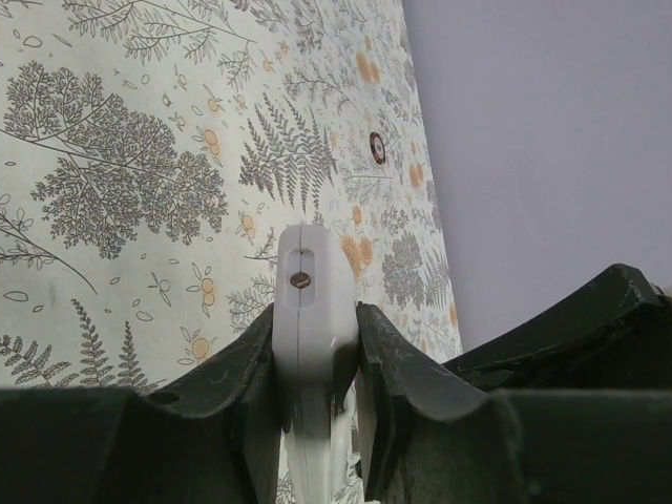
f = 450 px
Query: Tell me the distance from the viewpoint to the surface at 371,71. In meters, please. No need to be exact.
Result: about 0.58 m
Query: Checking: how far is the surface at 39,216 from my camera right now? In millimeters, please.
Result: about 186 mm
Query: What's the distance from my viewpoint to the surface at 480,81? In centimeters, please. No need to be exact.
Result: about 76 cm
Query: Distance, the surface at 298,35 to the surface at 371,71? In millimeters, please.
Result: about 181 mm
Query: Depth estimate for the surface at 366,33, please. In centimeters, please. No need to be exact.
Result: about 59 cm
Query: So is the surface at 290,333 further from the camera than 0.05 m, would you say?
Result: yes
